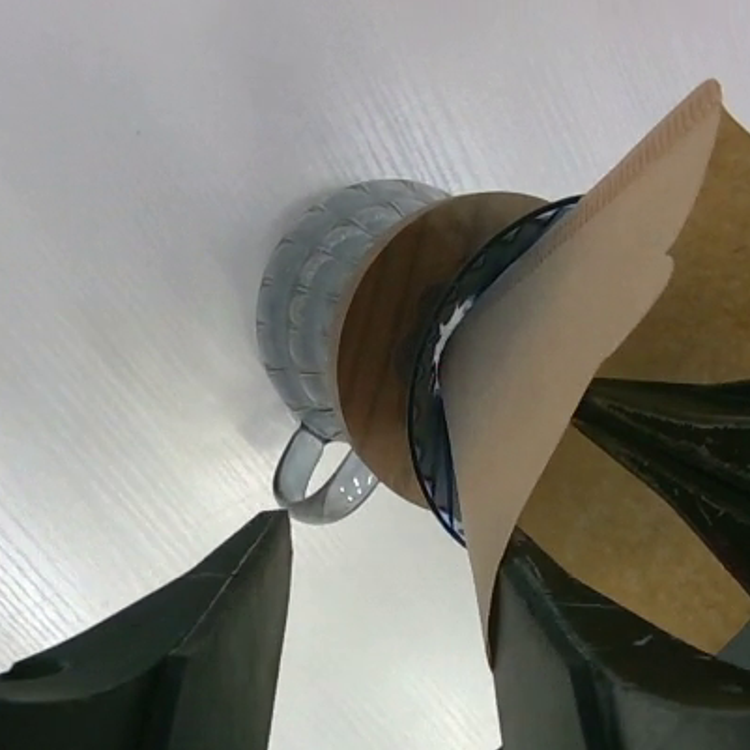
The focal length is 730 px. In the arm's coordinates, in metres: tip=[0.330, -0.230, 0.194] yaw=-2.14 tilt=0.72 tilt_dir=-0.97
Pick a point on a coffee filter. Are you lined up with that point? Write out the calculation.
Coffee filter: pixel (724, 275)
Spot straight below the gripper: (255, 404)
Offset right in the image ≈ 0.093 m
Offset up in the image ≈ 0.052 m
Image right, in the arm's axes = (cos(yaw), sin(yaw)) = (cos(-2.14), sin(-2.14)) = (-0.539, -0.842)
Image up, in the arm's axes = (-sin(yaw), cos(yaw)) = (0.842, -0.539)
Move = offset right * image right + offset up * image up = 0.093 * (-0.539, -0.842) + 0.052 * (0.842, -0.539) = (-0.006, -0.106) m
Goal = tip + move = (0.330, -0.230) + (-0.006, -0.106) = (0.324, -0.336) m
Length of the move = sqrt((-0.006)^2 + (-0.106)^2) = 0.106 m
Lined up (within 0.02 m)? 0.106 >= 0.02, so no
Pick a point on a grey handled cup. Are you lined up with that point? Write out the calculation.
Grey handled cup: pixel (313, 313)
Spot straight below the gripper: (255, 404)
Offset right in the image ≈ 0.016 m
Offset up in the image ≈ 0.040 m
Image right, in the arm's axes = (cos(yaw), sin(yaw)) = (cos(-2.14), sin(-2.14)) = (-0.539, -0.842)
Image up, in the arm's axes = (-sin(yaw), cos(yaw)) = (0.842, -0.539)
Move = offset right * image right + offset up * image up = 0.016 * (-0.539, -0.842) + 0.040 * (0.842, -0.539) = (0.025, -0.035) m
Goal = tip + move = (0.330, -0.230) + (0.025, -0.035) = (0.355, -0.265) m
Length of the move = sqrt(0.025^2 + (-0.035)^2) = 0.043 m
Lined up (within 0.02 m)? 0.043 >= 0.02, so no
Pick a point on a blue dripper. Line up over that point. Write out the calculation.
Blue dripper: pixel (423, 416)
Spot straight below the gripper: (255, 404)
Offset right in the image ≈ 0.018 m
Offset up in the image ≈ 0.020 m
Image right, in the arm's axes = (cos(yaw), sin(yaw)) = (cos(-2.14), sin(-2.14)) = (-0.539, -0.842)
Image up, in the arm's axes = (-sin(yaw), cos(yaw)) = (0.842, -0.539)
Move = offset right * image right + offset up * image up = 0.018 * (-0.539, -0.842) + 0.020 * (0.842, -0.539) = (0.007, -0.026) m
Goal = tip + move = (0.330, -0.230) + (0.007, -0.026) = (0.337, -0.256) m
Length of the move = sqrt(0.007^2 + (-0.026)^2) = 0.027 m
Lined up before moving (within 0.02 m)? 0.027 >= 0.02, so no
